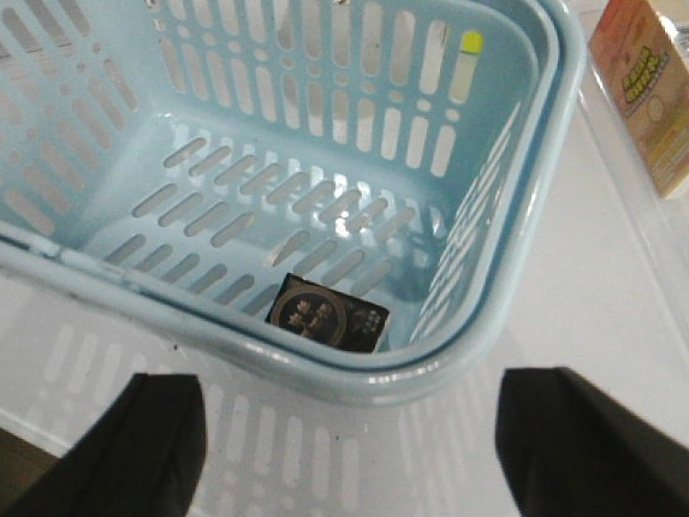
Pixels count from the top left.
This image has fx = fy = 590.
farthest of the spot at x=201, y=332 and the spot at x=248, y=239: the spot at x=248, y=239
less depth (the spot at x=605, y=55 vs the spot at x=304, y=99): the spot at x=304, y=99
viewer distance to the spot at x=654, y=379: 40 cm
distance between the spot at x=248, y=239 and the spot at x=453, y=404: 18 cm
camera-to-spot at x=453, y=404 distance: 39 cm
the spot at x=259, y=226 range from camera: 44 cm
